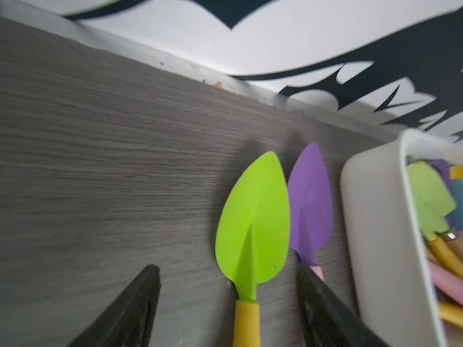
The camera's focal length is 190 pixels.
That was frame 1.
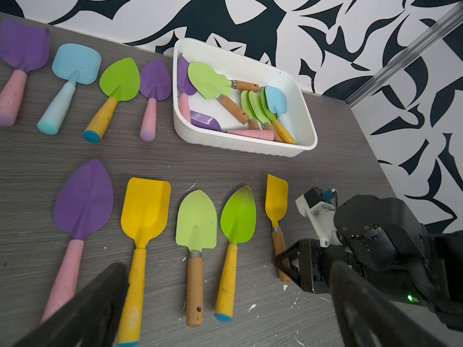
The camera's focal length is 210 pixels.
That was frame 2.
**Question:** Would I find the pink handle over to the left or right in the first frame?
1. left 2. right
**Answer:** 2

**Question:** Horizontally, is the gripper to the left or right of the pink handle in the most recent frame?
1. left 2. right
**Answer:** 2

